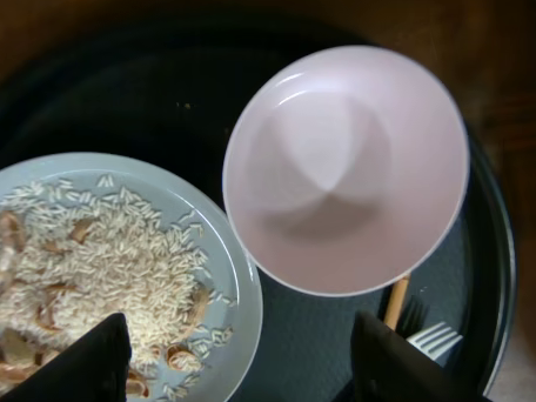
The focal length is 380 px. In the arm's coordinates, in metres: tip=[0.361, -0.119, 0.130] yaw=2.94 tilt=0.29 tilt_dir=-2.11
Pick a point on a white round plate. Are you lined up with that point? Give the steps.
White round plate: at (220, 236)
Where the gripper would land: (220, 221)
Error right in the picture ≈ 0.000 m
Error up in the picture ≈ -0.012 m
Picture right, in the arm's axes = (cos(yaw), sin(yaw)) = (cos(2.94), sin(2.94)) = (-0.980, 0.200)
Picture up, in the arm's axes = (-sin(yaw), cos(yaw)) = (-0.200, -0.980)
Move = error right * picture right + error up * picture up = 0.000 * (-0.980, 0.200) + (-0.012) * (-0.200, -0.980) = (0.002, 0.012) m
New position = tip + move = (0.361, -0.119) + (0.002, 0.012) = (0.363, -0.107) m
Distance to move = sqrt(0.002^2 + 0.012^2) = 0.012 m
Lined up (within 0.02 m)? 0.012 < 0.02, so yes
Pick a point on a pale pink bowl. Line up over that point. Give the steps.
Pale pink bowl: at (347, 171)
Where the gripper would land: (220, 221)
Error right in the picture ≈ 0.075 m
Error up in the picture ≈ 0.026 m
Picture right, in the arm's axes = (cos(yaw), sin(yaw)) = (cos(2.94), sin(2.94)) = (-0.980, 0.200)
Picture up, in the arm's axes = (-sin(yaw), cos(yaw)) = (-0.200, -0.980)
Move = error right * picture right + error up * picture up = 0.075 * (-0.980, 0.200) + 0.026 * (-0.200, -0.980) = (-0.079, -0.010) m
New position = tip + move = (0.361, -0.119) + (-0.079, -0.010) = (0.282, -0.129) m
Distance to move = sqrt((-0.079)^2 + (-0.010)^2) = 0.080 m
Lined up already (within 0.02 m)? 0.080 >= 0.02, so no
